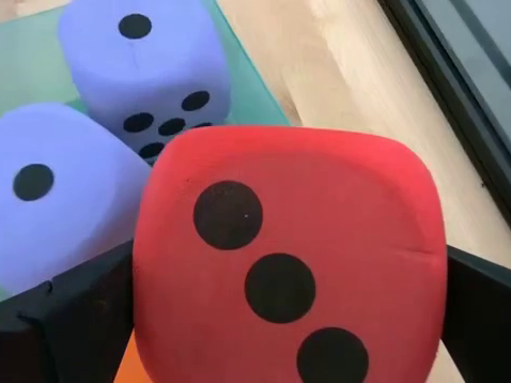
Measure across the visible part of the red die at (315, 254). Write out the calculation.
Physical span ≈ 7.5 cm
Edges: (135, 254), (445, 254)
Span in the image = 445 - 135 = 310 px
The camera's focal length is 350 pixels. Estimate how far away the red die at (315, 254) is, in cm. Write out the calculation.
Distance = focal length · physical span / span in the image = 350 · 7.5 / 310 = 8.5 cm
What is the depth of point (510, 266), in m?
0.230
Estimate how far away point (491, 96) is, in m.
0.261
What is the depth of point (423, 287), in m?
0.080
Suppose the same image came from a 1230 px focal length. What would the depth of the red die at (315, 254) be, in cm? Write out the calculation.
Distance = focal length · physical span / span in the image = 1230 · 7.5 / 310 = 29.8 cm
